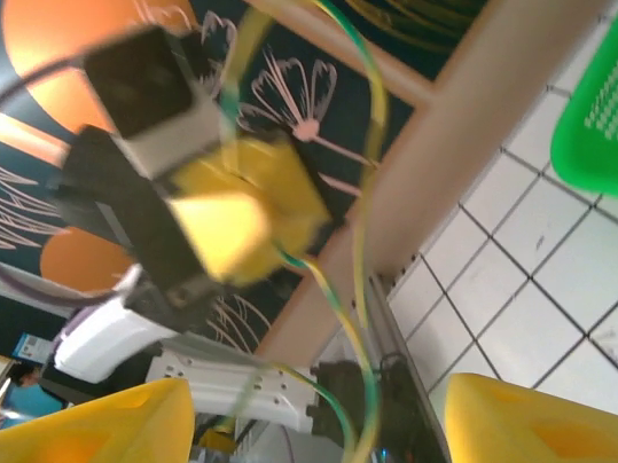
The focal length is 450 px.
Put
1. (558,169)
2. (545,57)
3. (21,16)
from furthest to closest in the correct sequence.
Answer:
(545,57) → (21,16) → (558,169)

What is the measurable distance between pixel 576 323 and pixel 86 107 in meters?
0.690

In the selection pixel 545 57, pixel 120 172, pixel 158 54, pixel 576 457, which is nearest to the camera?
pixel 576 457

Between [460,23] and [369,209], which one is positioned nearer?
[460,23]

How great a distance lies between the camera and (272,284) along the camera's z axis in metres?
0.830

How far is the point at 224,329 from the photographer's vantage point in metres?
0.868

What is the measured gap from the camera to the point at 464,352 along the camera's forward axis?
0.555 metres

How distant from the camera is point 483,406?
0.243 ft

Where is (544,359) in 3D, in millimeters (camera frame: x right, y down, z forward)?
(237, 129, 453)

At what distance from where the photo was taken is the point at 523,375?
1.532ft

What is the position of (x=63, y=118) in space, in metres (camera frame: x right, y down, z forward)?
(-0.368, -0.169, 0.673)

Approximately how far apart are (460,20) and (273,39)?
272mm

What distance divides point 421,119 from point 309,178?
23.28 inches

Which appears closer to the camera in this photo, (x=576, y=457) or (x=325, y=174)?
(x=576, y=457)

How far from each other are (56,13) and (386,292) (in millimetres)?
647

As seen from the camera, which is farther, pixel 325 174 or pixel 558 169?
pixel 325 174

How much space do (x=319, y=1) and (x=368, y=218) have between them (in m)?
0.347

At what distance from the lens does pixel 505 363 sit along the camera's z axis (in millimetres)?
493

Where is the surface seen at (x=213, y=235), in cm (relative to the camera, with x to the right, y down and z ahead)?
(-3.3, 0.1, 15.9)

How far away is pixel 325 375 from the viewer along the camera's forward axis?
533mm

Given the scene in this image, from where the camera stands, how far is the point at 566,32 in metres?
0.634

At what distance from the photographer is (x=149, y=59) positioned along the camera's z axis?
0.199 m

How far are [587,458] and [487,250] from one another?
1.859 ft
